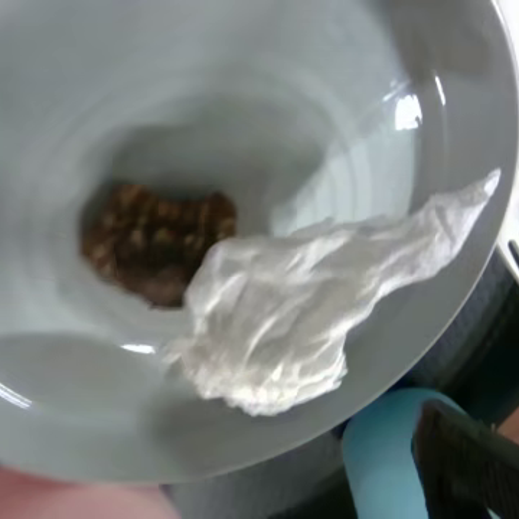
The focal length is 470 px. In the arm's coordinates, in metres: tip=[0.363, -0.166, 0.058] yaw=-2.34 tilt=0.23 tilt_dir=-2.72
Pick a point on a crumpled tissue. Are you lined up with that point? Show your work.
Crumpled tissue: pixel (304, 312)
Spot straight below the gripper: (178, 333)
Error right in the image ≈ 0.031 m
Error up in the image ≈ 0.008 m
Image right, in the arm's axes = (cos(yaw), sin(yaw)) = (cos(-2.34), sin(-2.34)) = (-0.696, -0.718)
Image up, in the arm's axes = (-sin(yaw), cos(yaw)) = (0.718, -0.696)
Move = error right * image right + error up * image up = 0.031 * (-0.696, -0.718) + 0.008 * (0.718, -0.696) = (-0.016, -0.028) m
Target = tip + move = (0.363, -0.166) + (-0.016, -0.028) = (0.347, -0.194) m
Length of the move = sqrt((-0.016)^2 + (-0.028)^2) = 0.032 m
Lined up (within 0.02 m)? 0.032 >= 0.02, so no
